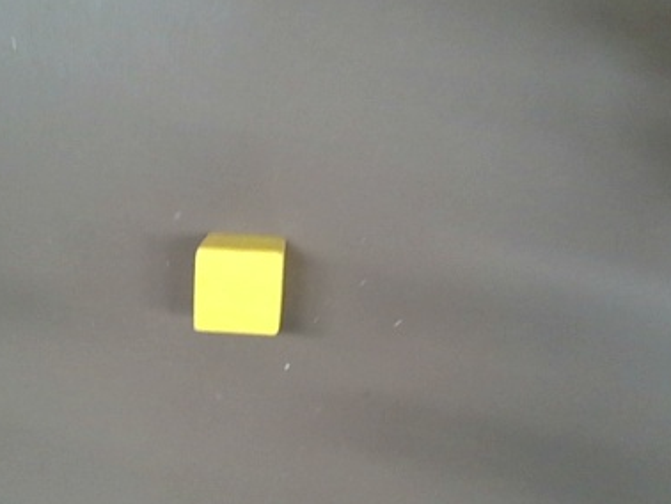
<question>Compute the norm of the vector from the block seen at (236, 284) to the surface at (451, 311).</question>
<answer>That's roughly 143 millimetres.</answer>
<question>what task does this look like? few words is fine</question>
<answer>probably picking up a block</answer>
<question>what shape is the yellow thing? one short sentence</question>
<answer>It's a cube with slightly rounded edges.</answer>
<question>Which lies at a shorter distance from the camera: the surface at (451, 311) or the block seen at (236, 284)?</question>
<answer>The block seen at (236, 284), by the look of it.</answer>
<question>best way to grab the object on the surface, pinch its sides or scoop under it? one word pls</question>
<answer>pinch</answer>
